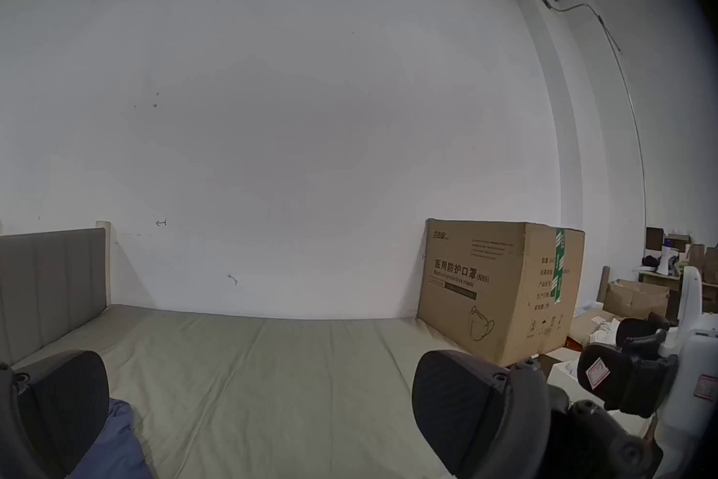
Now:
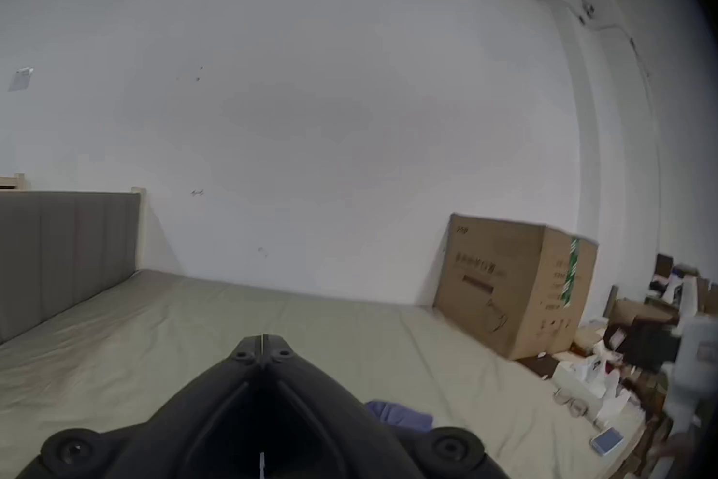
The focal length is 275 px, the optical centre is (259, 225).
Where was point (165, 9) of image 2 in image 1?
[121, 37]
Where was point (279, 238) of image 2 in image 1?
[247, 263]
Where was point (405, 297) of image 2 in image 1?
[385, 311]
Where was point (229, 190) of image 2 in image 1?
[193, 218]
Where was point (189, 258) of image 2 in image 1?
[159, 289]
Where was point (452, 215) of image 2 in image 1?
[428, 221]
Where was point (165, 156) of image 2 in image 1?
[127, 188]
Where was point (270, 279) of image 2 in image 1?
[242, 305]
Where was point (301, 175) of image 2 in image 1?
[264, 197]
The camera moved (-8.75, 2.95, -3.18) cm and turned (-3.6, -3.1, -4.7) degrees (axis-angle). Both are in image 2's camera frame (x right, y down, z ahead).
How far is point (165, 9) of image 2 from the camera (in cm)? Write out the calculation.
Same point in image 1: (121, 37)
Lens distortion: too large to triangulate
Depth ≈ 114.0 cm
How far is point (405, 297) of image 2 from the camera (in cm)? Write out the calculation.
Same point in image 1: (385, 311)
Lens distortion: too large to triangulate
Depth ≈ 123.8 cm
